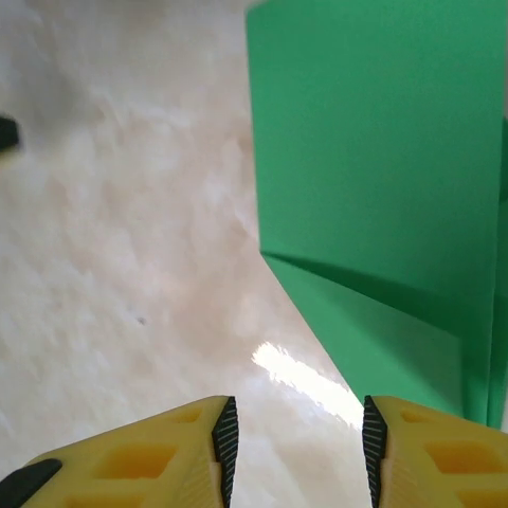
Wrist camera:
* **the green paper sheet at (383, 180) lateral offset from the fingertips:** 3.0cm right
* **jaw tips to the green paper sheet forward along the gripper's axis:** 7.5cm
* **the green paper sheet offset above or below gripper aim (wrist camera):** 3.3cm up
